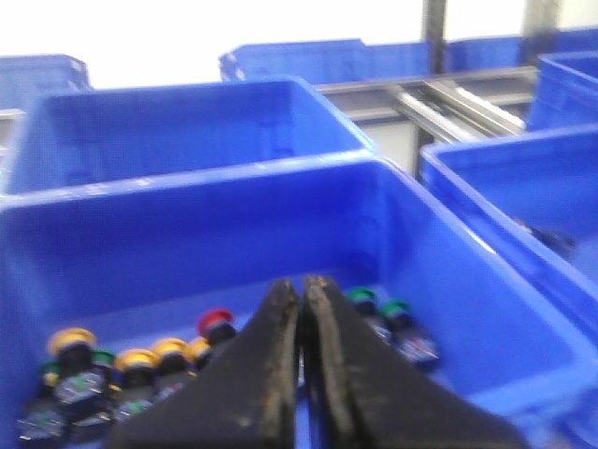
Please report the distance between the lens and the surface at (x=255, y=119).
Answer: About 806 mm.
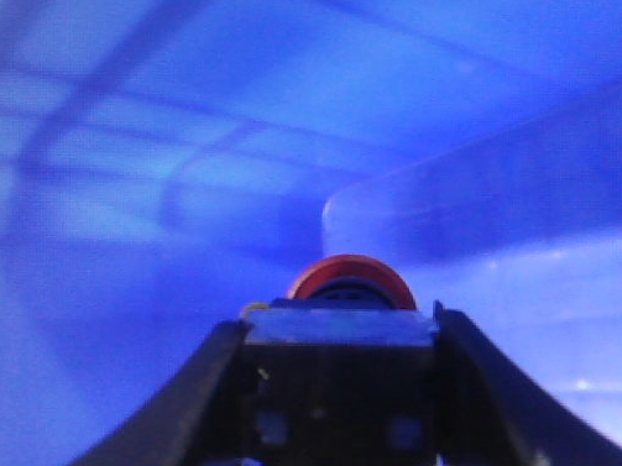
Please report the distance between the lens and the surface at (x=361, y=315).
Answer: About 117 mm.
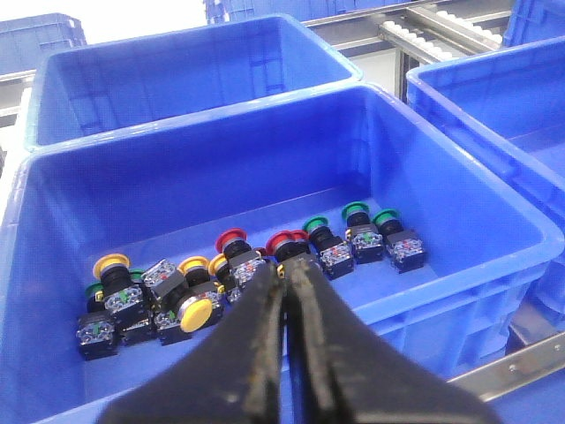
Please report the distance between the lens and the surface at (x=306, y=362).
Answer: About 74 mm.
